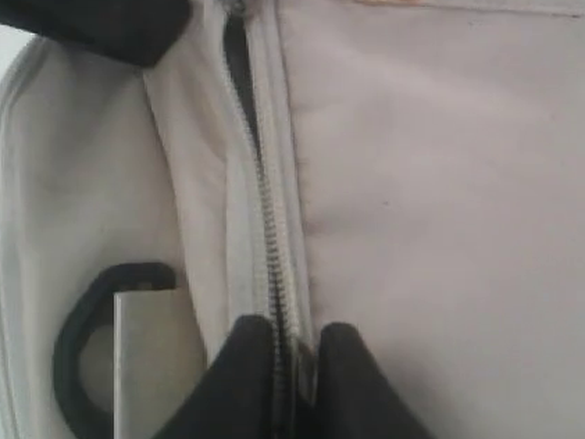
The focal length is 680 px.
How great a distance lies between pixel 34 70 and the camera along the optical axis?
0.621 ft

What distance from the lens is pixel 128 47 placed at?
18.6cm

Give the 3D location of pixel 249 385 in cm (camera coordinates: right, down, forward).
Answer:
(-0.6, 2.2, 9.4)

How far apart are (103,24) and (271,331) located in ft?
0.35

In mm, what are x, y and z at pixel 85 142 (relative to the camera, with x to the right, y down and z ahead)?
(-58, -22, 192)

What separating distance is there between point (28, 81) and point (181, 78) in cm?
4.2

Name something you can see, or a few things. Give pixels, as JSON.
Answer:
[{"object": "zipper", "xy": [295, 349]}]

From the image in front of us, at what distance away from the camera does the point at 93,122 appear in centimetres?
19.4

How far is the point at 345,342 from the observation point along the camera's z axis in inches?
4.29

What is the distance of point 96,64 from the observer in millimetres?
197

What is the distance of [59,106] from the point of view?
0.19m

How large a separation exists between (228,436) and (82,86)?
0.14 metres

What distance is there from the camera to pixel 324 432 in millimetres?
108

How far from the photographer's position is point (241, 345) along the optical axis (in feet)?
0.35

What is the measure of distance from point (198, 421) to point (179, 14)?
13.2 centimetres
